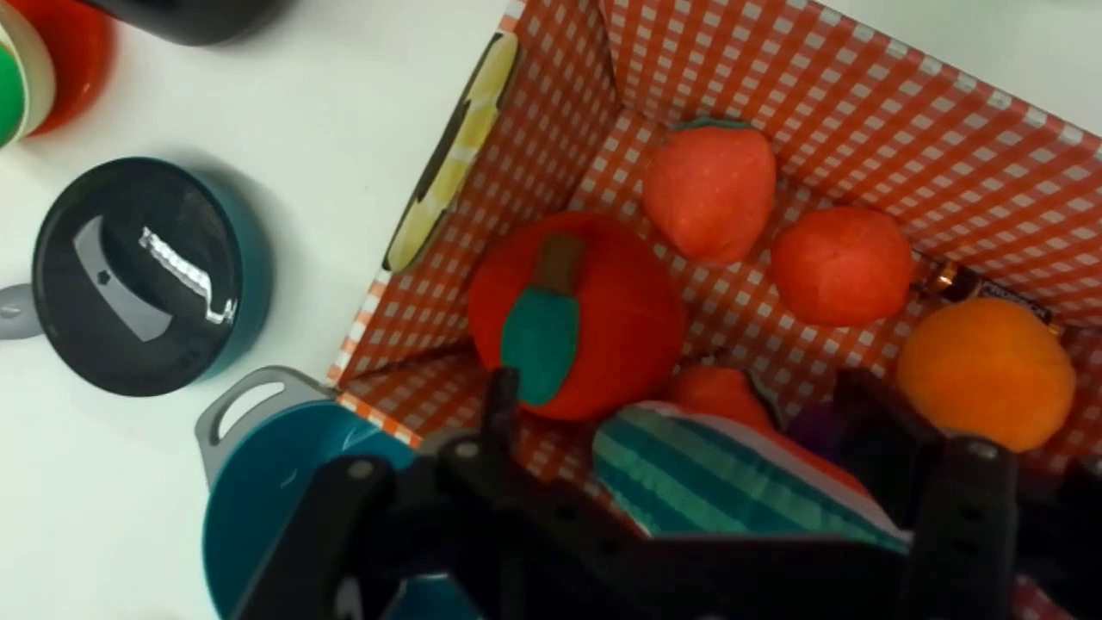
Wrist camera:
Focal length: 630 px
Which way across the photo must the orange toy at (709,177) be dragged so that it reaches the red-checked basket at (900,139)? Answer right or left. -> right
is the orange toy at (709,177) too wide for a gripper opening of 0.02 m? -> yes
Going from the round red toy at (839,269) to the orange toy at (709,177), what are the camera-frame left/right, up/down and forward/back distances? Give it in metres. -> left by 0.046 m, up by 0.034 m and forward by 0.005 m
